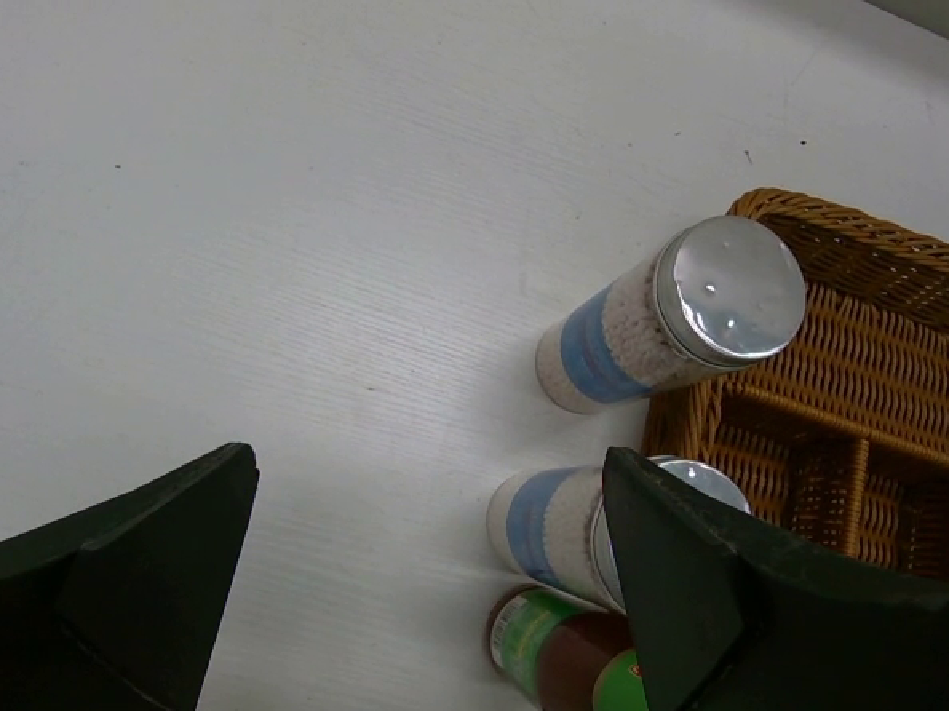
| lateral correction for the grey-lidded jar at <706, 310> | Right |
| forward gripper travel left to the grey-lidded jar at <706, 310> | 85 millimetres |
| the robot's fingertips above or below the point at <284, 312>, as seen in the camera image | Below |
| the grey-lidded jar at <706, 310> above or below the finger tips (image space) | Above |
